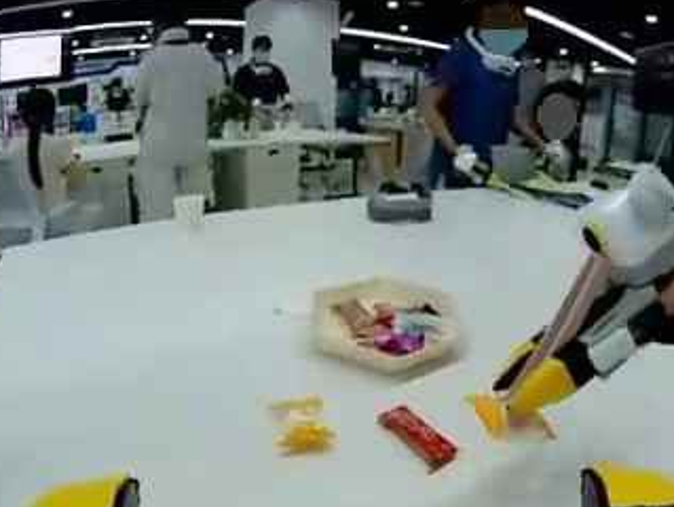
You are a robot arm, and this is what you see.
Would you say the point at (303, 320) is behind the packet at (489, 412), depth-wise, from the camera's view? -> yes
What's the camera's distance to the tray at (337, 351) in cm? Digits only. -> 51.5
What's the z-distance of the point at (254, 5) from the camera in cm? Digits only. -> 541.6
The point at (666, 243): less than 50 cm from camera? -> yes
